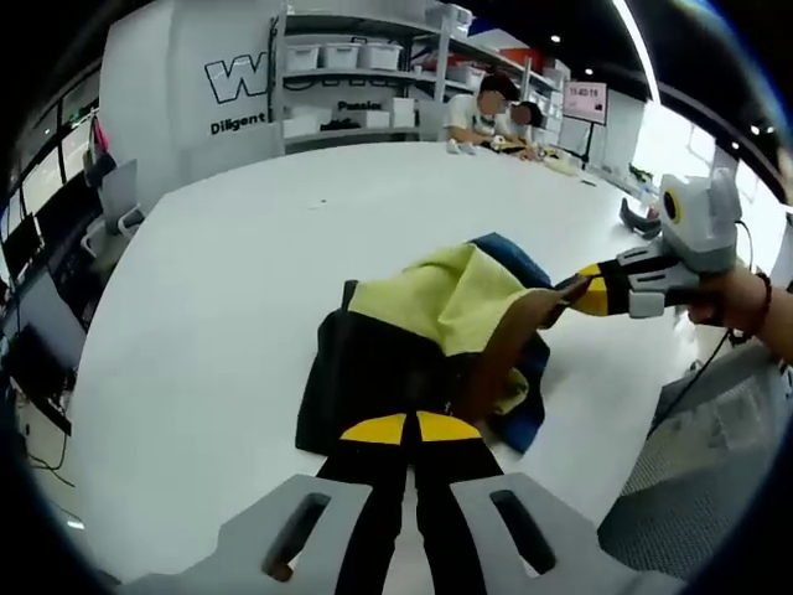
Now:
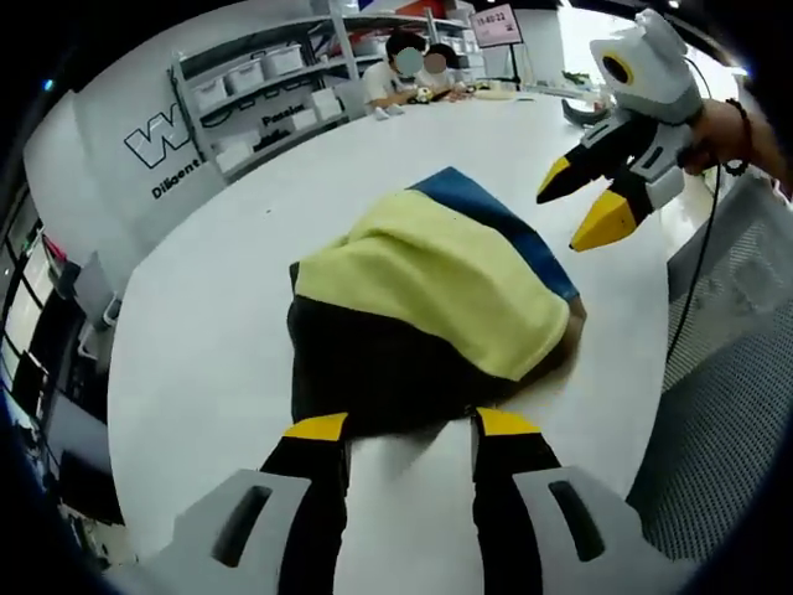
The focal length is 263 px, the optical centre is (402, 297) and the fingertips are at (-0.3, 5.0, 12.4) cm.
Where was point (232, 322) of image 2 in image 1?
[255, 298]
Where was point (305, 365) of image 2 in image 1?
[339, 373]
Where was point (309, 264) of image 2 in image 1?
[366, 286]
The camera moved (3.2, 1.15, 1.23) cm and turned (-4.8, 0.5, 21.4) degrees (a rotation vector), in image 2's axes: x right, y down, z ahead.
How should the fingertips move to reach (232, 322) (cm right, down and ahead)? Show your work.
Match in image 1: (255, 298)
Lens distortion: too large to triangulate
Depth by eye ~ 24.6 cm
Right of the camera ~ -18.8 cm
Down from the camera ~ 2.8 cm
Offset = (right, down, depth) - fingertips = (-18.8, 2.8, 24.6) - (-0.3, 5.0, 12.4) = (-18.5, -2.2, 12.2) cm
Between the fingers? no
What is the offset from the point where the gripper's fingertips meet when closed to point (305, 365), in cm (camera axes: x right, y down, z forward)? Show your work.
Match in image 1: (339, 373)
Lens distortion: small
With the camera's turn undone = (339, 373) rotated by (4.8, -0.5, -21.4) degrees = (366, 368)
Disparity in x = 366 - 305 = 61 px
Pixels from centre = 366 - 402 = -36 px
Depth = (focal length * move right - pixels from centre * move ahead) / disparity = (263 * 3.2 - (-36) * 1.23) / 61 = (841.6 - (-44.28)) / 61 = 885.88 / 61 = 14.5 cm
Right of the camera ~ -5.8 cm
Down from the camera ~ 4.0 cm
Offset = (right, down, depth) - fingertips = (-5.8, 4.0, 14.5) - (-0.3, 5.0, 12.4) = (-5.5, -1.0, 2.1) cm
Between the fingers? no
